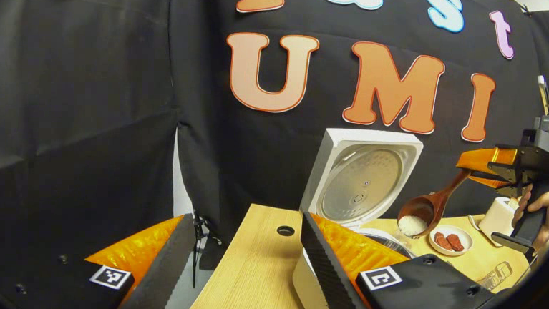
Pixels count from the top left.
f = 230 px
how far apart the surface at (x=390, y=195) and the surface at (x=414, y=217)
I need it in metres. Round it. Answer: 0.14 metres
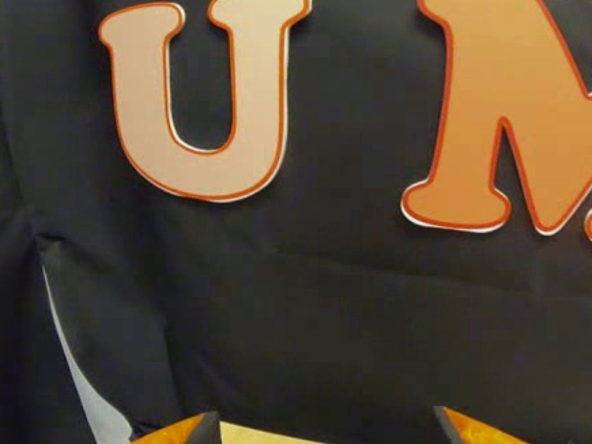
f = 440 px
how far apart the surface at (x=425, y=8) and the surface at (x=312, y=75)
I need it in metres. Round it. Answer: 0.15 metres
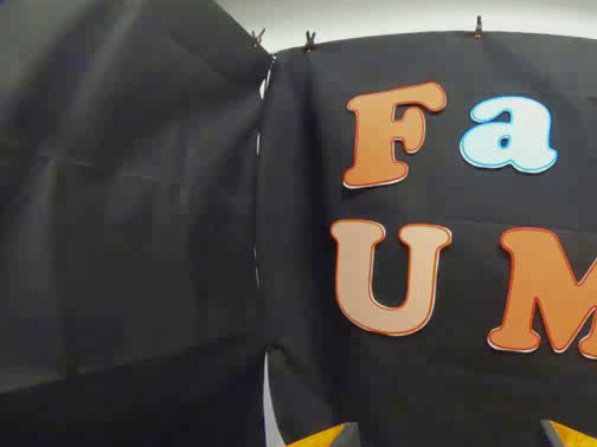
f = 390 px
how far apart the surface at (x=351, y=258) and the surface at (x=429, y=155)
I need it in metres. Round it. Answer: 0.36 metres
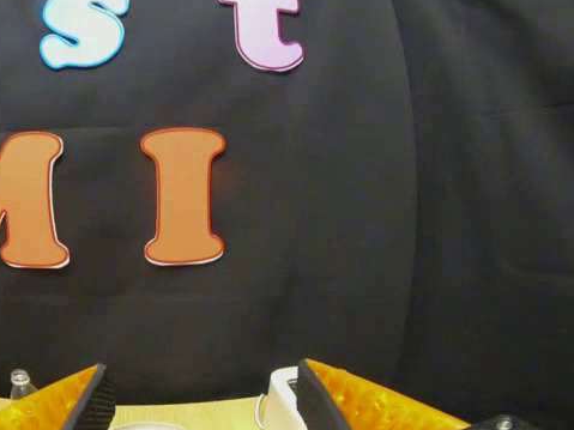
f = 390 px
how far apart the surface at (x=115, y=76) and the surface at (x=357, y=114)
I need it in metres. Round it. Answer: 0.53 metres
